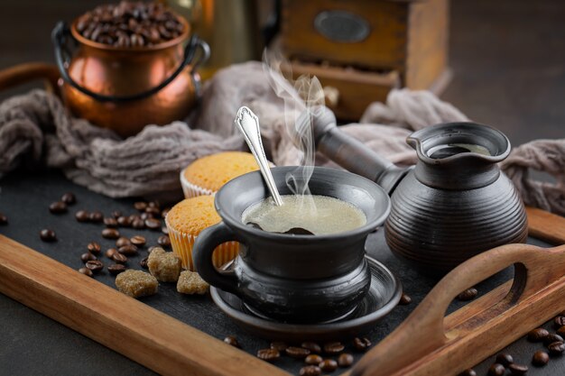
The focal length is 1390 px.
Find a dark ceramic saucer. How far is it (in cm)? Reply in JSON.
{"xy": [320, 332], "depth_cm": 81.4}
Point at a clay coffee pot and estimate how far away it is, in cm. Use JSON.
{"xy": [439, 191], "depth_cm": 87.9}
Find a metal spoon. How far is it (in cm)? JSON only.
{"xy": [256, 148], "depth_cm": 86.5}
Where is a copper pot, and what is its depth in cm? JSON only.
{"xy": [128, 79], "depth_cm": 107.8}
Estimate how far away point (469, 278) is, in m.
0.81
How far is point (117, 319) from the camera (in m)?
0.85
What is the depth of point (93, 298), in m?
0.87
